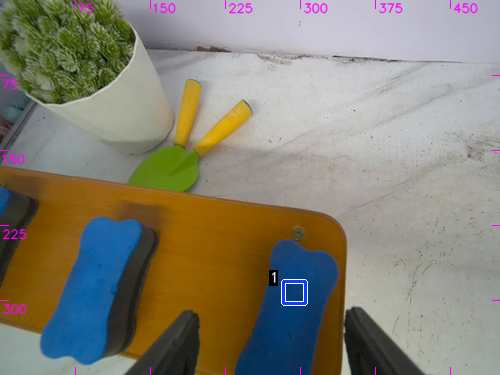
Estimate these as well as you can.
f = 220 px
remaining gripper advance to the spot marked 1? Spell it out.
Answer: two centimetres
